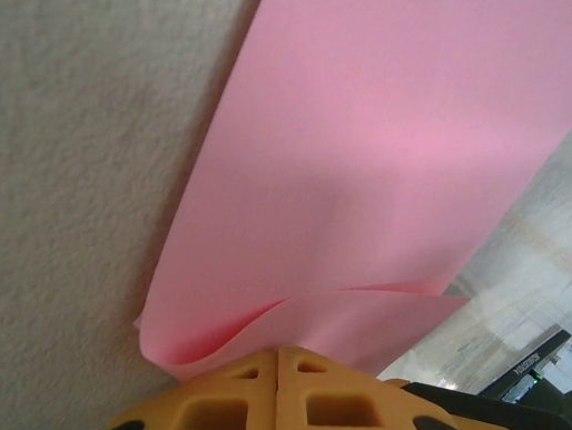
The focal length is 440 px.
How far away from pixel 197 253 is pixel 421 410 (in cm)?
4.1

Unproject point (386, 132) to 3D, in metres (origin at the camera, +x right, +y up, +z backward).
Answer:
(0.016, 0.013, -0.070)

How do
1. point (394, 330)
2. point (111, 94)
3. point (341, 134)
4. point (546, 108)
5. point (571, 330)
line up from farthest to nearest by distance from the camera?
point (571, 330), point (394, 330), point (546, 108), point (341, 134), point (111, 94)

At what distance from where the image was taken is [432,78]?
6.9 cm

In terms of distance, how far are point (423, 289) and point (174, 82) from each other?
0.329 feet

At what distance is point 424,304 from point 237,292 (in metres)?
0.072

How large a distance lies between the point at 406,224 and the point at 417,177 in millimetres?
13

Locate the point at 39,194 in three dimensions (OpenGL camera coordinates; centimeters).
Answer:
(-2.5, 0.2, -4.2)

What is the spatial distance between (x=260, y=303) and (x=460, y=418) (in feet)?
0.205

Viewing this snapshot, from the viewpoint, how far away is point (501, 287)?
18.5 cm

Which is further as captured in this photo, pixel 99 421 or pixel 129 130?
pixel 99 421

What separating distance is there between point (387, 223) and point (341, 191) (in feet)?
0.067

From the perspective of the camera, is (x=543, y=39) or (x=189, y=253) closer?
(x=189, y=253)

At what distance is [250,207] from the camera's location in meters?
0.062

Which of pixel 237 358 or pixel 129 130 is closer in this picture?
pixel 129 130

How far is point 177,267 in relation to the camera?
0.060 metres

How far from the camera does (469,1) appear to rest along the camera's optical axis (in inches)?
2.52

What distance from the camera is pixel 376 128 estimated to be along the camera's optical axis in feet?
0.224

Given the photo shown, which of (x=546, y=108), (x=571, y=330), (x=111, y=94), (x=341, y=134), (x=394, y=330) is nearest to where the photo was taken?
(x=111, y=94)

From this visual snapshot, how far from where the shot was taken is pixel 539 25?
0.079m

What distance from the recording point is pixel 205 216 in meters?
0.057

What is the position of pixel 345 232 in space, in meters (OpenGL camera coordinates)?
(0.011, -0.003, -0.081)

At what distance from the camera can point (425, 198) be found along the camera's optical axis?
9.2cm
